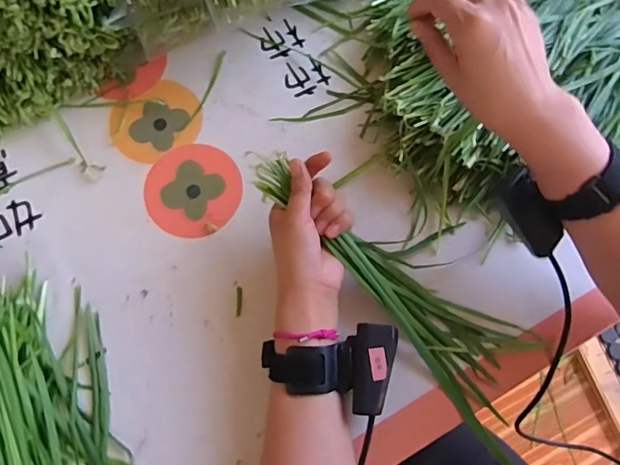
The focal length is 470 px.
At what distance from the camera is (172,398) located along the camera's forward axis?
40.9 cm

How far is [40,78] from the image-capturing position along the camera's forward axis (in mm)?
475

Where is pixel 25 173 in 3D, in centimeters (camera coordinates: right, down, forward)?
(-28.8, -5.9, 49.4)

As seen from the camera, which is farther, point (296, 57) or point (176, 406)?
point (296, 57)

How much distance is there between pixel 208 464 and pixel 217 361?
0.081 m

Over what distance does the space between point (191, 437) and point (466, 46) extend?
1.209ft

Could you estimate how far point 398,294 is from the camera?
403mm

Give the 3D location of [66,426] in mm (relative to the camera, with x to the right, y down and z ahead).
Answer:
(-200, 160, 398)

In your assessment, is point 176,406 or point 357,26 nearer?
point 176,406

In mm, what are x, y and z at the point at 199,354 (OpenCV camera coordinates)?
(-97, 108, 420)

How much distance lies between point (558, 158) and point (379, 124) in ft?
0.632

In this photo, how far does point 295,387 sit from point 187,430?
11.4 cm

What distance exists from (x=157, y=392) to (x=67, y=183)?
0.751 feet

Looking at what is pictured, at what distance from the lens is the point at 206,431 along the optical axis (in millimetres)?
400

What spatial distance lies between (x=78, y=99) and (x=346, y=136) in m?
0.288

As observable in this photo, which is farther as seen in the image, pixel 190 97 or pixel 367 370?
pixel 190 97

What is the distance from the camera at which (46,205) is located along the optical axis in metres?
0.479

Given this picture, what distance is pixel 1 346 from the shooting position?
0.393 meters

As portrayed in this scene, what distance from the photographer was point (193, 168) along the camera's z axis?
0.483 meters

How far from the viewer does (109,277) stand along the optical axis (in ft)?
1.468

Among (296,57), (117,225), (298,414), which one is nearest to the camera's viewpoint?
(298,414)

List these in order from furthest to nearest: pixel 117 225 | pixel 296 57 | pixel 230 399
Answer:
pixel 296 57, pixel 117 225, pixel 230 399

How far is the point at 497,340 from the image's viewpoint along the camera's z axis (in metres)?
0.405
